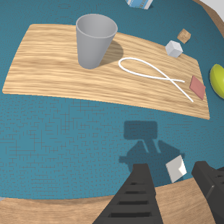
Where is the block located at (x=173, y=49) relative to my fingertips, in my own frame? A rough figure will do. 6 inches right, 5 inches up, 15 inches forward
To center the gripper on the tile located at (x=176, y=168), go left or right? right
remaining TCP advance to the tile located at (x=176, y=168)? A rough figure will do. 8 inches
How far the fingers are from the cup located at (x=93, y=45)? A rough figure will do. 9 inches
